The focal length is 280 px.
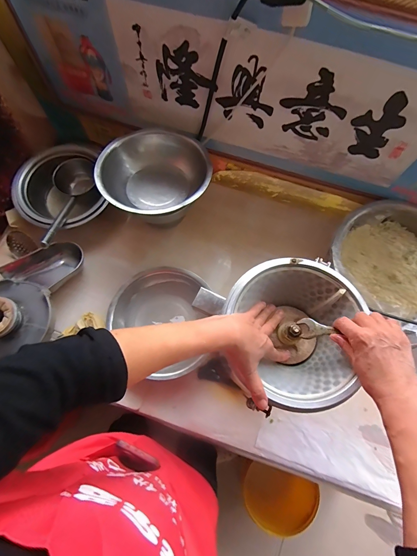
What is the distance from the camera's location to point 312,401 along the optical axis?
41.0cm

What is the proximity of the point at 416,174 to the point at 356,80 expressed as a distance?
320mm

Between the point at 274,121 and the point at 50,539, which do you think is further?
the point at 274,121

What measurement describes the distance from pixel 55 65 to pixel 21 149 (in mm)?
294

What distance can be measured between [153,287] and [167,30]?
65.9 cm

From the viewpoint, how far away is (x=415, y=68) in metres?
0.58

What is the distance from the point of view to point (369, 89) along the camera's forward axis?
64.6 centimetres

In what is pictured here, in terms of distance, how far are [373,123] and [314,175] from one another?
233 millimetres

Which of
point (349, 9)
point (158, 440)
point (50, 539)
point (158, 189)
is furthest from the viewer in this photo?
point (158, 440)

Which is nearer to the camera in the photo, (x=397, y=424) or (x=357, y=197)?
(x=397, y=424)

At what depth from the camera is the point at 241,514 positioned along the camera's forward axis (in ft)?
3.83

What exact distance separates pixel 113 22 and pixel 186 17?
204 mm

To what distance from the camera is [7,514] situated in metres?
0.21

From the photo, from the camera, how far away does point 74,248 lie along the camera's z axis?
3.027 ft

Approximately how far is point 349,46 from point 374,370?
65.5 cm

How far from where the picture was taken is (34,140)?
95.3 centimetres

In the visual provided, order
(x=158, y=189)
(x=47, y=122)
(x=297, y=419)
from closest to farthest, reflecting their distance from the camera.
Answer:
(x=297, y=419) → (x=158, y=189) → (x=47, y=122)

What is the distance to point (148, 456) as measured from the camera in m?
0.46

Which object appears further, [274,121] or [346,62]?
[274,121]

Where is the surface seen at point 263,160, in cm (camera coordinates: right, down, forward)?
(18.4, -39.5, 95.2)

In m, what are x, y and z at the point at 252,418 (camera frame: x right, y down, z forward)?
(0.121, 0.390, 0.782)

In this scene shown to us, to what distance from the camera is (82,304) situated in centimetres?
90.7

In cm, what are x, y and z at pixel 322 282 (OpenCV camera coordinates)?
(19.7, 0.7, 48.6)
